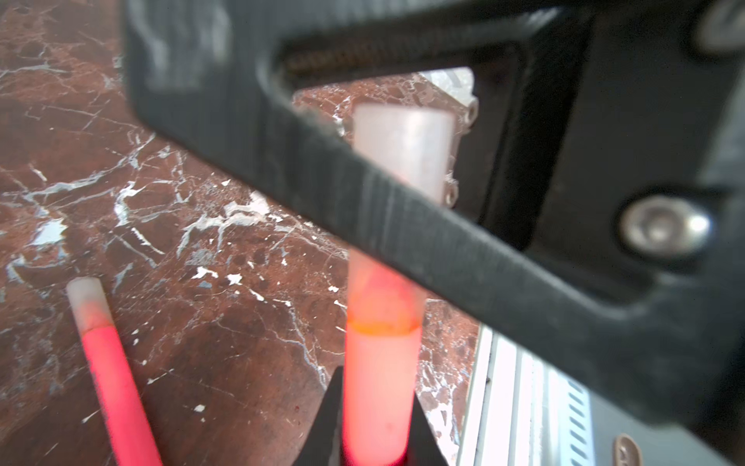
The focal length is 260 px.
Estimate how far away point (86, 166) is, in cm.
21.7
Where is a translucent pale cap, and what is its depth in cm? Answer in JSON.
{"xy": [86, 295], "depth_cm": 16.6}
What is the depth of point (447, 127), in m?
0.050
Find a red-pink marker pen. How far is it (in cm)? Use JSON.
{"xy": [130, 435], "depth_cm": 14.3}
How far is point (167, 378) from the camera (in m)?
0.169
